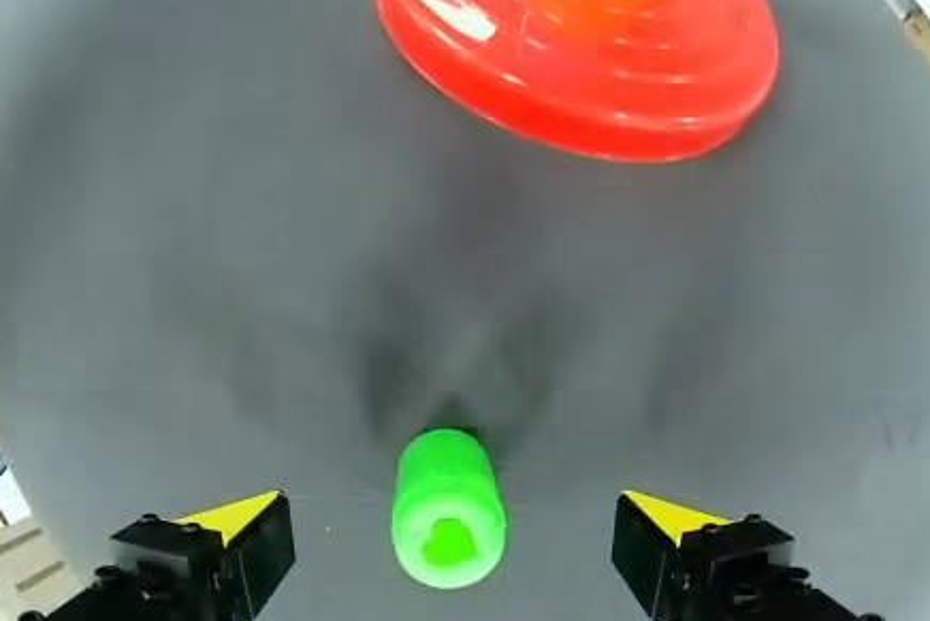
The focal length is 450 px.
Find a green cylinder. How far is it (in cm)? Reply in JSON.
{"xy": [449, 521], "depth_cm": 8.4}
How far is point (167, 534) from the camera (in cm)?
6.4
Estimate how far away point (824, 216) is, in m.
0.143
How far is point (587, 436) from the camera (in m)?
0.136
